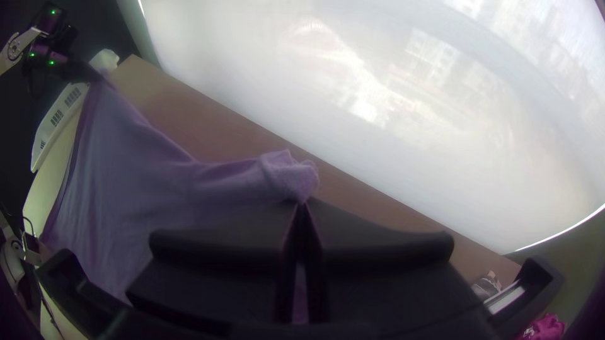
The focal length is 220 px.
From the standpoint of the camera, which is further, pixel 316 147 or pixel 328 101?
pixel 316 147

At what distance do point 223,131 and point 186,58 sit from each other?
2.042 feet

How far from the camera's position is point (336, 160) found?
2.171ft

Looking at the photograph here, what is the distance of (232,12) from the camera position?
1.580 feet

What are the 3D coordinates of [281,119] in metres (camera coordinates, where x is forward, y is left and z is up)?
(0.680, 0.069, 0.077)

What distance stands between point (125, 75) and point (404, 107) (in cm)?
74.7

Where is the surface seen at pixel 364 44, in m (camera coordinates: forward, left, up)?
(0.385, -0.122, 0.198)

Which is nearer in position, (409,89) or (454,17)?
(454,17)

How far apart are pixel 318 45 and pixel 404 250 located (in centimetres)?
46.6

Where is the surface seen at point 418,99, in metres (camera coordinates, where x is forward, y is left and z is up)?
(0.390, -0.233, 0.092)

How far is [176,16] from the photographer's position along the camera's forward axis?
1.969 ft

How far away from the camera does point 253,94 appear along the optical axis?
67.5 centimetres

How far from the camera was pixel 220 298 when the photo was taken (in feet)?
0.098

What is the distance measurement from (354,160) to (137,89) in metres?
0.630

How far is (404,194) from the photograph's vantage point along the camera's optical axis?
0.583m

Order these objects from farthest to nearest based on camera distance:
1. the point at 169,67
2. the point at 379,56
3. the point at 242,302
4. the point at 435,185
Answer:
the point at 169,67 > the point at 435,185 > the point at 379,56 > the point at 242,302

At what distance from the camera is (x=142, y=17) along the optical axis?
0.731 metres

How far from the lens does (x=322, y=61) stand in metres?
0.460

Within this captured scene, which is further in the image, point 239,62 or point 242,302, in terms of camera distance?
point 239,62

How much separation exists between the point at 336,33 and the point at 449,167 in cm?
40.4

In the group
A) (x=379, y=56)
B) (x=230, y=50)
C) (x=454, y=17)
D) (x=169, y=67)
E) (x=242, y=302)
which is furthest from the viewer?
(x=169, y=67)

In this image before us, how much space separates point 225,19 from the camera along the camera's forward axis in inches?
20.13

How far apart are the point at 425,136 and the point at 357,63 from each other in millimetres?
220
